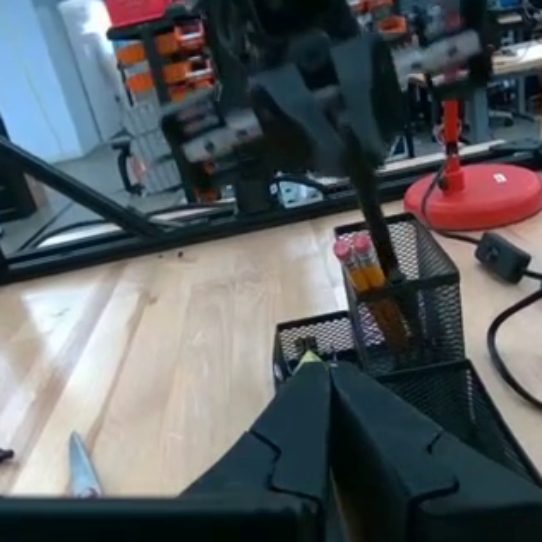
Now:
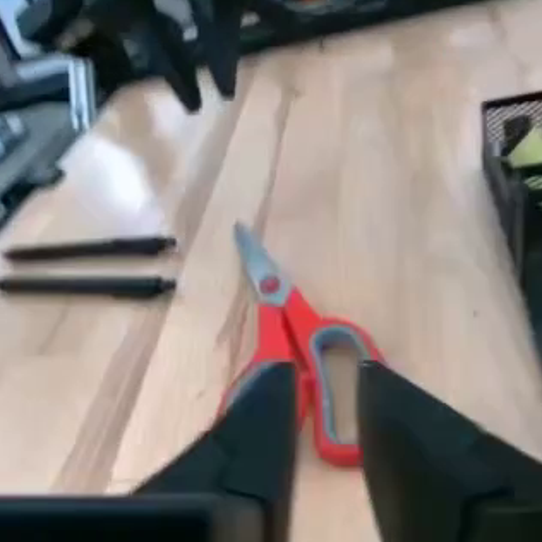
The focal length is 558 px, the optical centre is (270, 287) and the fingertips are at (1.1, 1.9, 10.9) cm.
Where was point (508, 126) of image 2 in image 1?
[299, 344]
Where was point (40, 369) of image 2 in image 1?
out of view
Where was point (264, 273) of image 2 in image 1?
[85, 484]
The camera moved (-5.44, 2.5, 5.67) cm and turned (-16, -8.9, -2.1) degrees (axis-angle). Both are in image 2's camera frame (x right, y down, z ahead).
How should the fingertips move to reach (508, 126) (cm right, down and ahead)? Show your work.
Match in image 1: (299, 344)
Lens distortion: small
Without the rotation = (299, 344) rotated by (16, 8.9, 2.1) degrees = (389, 189)
Parallax in x = 389 - 508 = -119 px
Pixels from centre = 389 - 270 = 119 px
Depth = (focal length * move right - pixels from centre * move ahead) / parallax = (558 * (-5.44) - 119 * 5.67) / (-119) = (-3035.52 - 674.73) / (-119) = -3710.25 / (-119) = 31.2 cm
Right of the camera ~ 13.5 cm
Down from the camera ~ -9.1 cm
From the fingertips = (right, down, depth) - fingertips = (13.5, -9.1, 31.2) - (1.1, 1.9, 10.9) = (12.4, -11.0, 20.3) cm
Is that point where the fingertips would close? no
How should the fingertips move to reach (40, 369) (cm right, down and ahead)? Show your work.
Match in image 1: out of view, so can't triangulate
Estimated depth ~ 30.1 cm
Right of the camera = (x - centre x) * depth / focal length = (40 - 270) * 30.1 / 558 = -12.4 cm
Down from the camera = (y - centre y) * depth / focal length = (369 - 287) * 30.1 / 558 = 4.4 cm
From the fingertips = (right, down, depth) - fingertips = (-12.4, 4.4, 30.1) - (1.1, 1.9, 10.9) = (-13.5, 2.5, 19.2) cm
Is that point where the fingertips would close? no
